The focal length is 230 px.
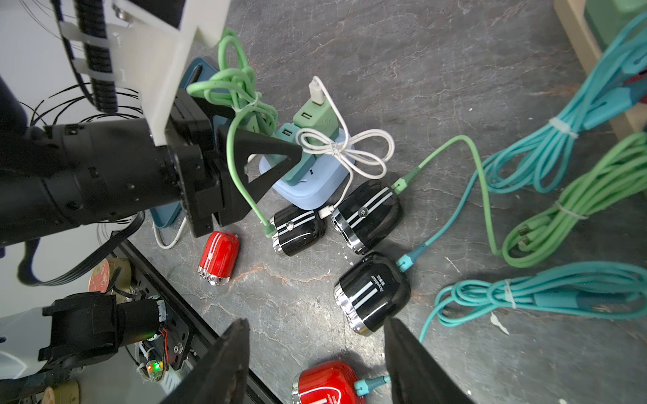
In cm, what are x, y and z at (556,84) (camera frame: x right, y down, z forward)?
(20.7, -9.4, 19.5)

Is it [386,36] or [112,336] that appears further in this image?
[112,336]

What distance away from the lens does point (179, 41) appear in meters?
0.118

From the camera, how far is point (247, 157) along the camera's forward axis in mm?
157

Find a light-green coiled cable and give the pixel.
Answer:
(242, 87)

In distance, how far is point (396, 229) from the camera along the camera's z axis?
0.790 ft

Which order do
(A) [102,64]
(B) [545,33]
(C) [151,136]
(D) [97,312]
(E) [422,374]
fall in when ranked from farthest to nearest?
(D) [97,312], (B) [545,33], (C) [151,136], (A) [102,64], (E) [422,374]

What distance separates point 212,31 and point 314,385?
0.282 m

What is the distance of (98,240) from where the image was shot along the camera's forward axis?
57.1cm

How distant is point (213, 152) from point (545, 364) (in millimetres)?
282

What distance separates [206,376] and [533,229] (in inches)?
8.67

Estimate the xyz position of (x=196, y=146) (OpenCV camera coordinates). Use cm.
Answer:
(-6.7, -2.8, 12.6)

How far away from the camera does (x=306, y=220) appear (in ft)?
0.866

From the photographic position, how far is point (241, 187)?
0.154 metres

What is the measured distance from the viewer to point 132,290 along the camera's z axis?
18.77 inches

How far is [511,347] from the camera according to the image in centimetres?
18.2

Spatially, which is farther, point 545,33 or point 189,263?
point 189,263

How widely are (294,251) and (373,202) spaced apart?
0.362 feet
